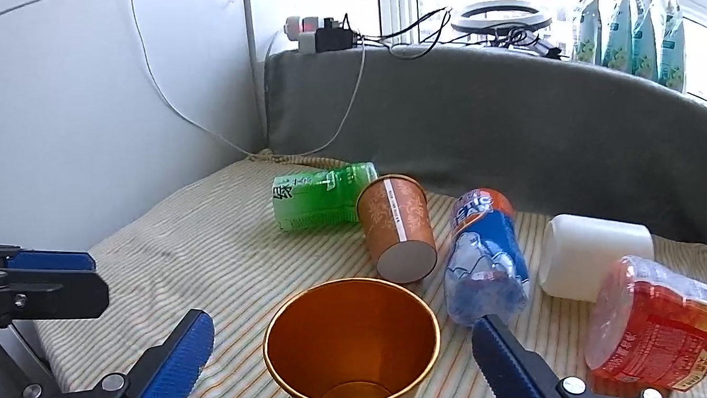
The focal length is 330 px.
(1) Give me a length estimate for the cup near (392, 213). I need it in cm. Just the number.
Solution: 10.7
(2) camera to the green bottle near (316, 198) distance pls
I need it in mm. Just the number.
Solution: 361
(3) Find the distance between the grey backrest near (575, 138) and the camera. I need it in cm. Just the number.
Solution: 34.6
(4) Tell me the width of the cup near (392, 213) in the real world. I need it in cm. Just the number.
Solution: 6.0
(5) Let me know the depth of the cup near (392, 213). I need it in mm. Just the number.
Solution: 288
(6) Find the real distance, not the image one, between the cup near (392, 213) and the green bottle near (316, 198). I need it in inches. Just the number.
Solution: 4.1
